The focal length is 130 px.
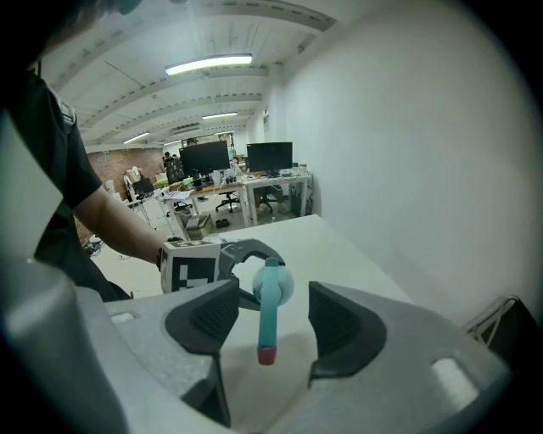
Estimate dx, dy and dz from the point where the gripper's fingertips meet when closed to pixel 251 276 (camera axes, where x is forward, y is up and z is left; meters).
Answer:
(0.289, -0.140, 0.064)

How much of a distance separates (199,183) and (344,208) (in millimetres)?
1622

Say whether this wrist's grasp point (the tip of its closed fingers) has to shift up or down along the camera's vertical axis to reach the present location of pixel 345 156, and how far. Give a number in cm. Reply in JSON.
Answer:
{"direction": "up", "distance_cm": 67.3}

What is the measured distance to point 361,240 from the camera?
1.168 metres

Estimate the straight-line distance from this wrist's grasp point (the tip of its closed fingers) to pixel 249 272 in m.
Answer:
0.337

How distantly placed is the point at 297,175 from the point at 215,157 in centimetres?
103.8

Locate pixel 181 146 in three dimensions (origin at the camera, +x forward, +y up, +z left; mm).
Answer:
(4235, 2977, 3819)

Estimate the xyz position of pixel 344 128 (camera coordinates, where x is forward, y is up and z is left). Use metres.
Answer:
(1.023, 0.888, -0.700)

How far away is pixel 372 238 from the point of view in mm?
1030

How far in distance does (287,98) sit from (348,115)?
147.3cm

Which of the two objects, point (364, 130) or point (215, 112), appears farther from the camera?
point (215, 112)

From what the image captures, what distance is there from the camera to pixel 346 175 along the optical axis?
46.61 inches

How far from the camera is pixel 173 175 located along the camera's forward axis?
1451 mm

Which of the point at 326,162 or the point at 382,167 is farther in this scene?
the point at 326,162

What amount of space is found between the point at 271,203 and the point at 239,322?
2409 mm

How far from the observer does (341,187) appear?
1.287 m

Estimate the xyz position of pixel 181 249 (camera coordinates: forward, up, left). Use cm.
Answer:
(11.7, -3.4, 9.7)

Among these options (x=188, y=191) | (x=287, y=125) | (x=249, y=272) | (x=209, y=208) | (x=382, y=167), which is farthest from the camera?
(x=209, y=208)

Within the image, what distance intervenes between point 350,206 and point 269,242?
1099 millimetres

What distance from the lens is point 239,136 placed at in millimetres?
4438

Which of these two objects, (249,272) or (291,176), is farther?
(291,176)

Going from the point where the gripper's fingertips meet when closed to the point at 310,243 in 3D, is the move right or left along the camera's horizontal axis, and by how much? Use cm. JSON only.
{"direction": "right", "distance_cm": 16.2}

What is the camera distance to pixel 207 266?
0.454ft

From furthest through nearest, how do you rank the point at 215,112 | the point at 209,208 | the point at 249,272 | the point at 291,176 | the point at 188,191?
the point at 215,112 > the point at 209,208 > the point at 291,176 > the point at 188,191 > the point at 249,272

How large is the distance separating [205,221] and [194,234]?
0.744ft

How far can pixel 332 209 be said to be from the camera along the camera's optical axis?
1520mm

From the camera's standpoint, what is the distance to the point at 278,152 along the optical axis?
1527 millimetres
